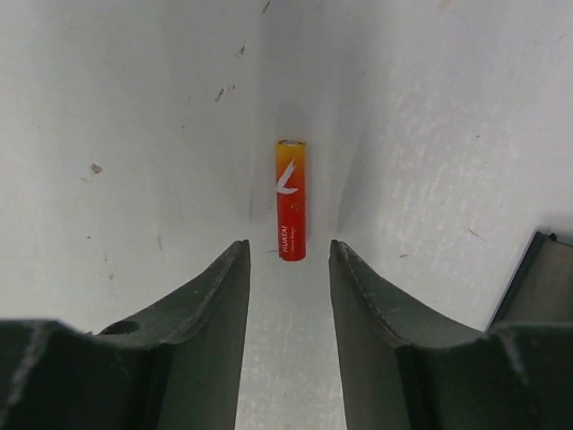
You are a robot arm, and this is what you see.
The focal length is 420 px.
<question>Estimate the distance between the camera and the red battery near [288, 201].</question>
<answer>about 14.3 cm</answer>
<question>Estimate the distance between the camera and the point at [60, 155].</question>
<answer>about 15.7 cm</answer>
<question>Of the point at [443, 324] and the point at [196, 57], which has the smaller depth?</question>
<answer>the point at [443, 324]</answer>
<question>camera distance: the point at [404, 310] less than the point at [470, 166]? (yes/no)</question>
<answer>yes</answer>
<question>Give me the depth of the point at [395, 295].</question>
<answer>about 9.4 cm</answer>
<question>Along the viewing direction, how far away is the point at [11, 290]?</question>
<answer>about 18.5 cm</answer>
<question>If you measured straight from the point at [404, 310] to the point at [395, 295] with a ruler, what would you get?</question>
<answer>about 0.9 cm</answer>
